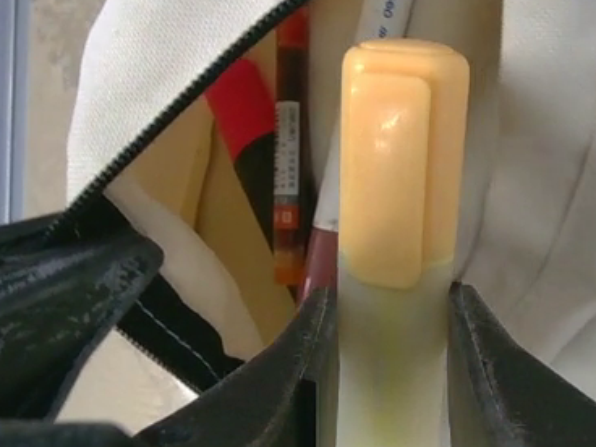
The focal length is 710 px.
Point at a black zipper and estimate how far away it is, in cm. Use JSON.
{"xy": [206, 76], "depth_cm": 13.3}
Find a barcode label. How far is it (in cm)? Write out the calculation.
Pixel: (287, 109)
Edge pixels: (286, 102), (286, 203)
Size in the image = 203 - 102 = 101 px
Physical size ≈ 3.2 cm
Distance from the camera = focal length · physical size / size in the image = 710 · 3.2 / 101 = 22.5 cm
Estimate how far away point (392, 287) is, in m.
0.134
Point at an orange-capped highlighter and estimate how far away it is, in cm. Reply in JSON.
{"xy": [407, 76], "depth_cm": 12.0}
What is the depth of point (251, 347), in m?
0.198
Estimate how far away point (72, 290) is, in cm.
13.8
